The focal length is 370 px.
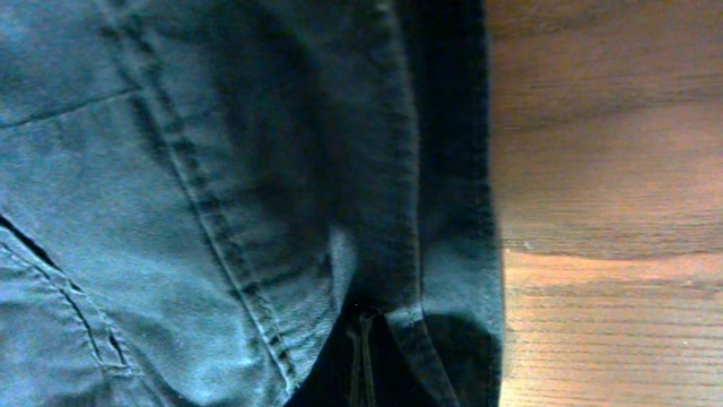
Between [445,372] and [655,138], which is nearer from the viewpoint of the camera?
[655,138]

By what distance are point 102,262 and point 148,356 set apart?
0.046 metres

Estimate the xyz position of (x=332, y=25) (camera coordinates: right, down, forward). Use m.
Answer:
(-0.004, -0.030, 0.061)

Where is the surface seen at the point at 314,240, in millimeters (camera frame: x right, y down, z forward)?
(-11, 10, 91)

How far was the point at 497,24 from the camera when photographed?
0.059m

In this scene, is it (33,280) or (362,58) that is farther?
(33,280)

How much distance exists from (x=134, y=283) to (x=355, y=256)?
7.0 centimetres

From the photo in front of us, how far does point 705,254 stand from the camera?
8.0 cm

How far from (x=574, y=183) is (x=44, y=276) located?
0.497 feet

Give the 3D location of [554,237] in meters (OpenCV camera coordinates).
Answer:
(0.045, 0.008, 0.083)

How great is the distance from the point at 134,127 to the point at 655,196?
111mm

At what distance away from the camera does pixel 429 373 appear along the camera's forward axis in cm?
10.9

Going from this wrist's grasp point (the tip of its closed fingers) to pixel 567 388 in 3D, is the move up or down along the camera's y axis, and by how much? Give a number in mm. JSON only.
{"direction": "down", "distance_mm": 24}

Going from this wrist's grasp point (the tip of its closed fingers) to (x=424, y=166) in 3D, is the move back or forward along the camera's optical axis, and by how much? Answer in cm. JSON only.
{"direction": "back", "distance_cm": 2.0}

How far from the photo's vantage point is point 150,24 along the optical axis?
0.227ft

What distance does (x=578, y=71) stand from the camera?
0.208 feet

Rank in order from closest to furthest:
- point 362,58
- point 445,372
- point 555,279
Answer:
1. point 362,58
2. point 555,279
3. point 445,372

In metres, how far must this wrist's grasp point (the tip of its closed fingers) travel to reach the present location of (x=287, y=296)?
0.022

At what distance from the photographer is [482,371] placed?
111 millimetres

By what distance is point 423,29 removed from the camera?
0.197 feet

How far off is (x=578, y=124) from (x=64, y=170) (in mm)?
116

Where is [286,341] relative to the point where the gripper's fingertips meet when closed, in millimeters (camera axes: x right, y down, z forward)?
(-22, 8, 17)

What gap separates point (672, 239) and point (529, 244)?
0.029 m

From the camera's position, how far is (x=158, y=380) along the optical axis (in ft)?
0.459

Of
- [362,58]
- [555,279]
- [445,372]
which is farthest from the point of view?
[445,372]

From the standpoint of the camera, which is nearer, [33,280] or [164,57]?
[164,57]

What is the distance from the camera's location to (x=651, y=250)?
0.081 meters
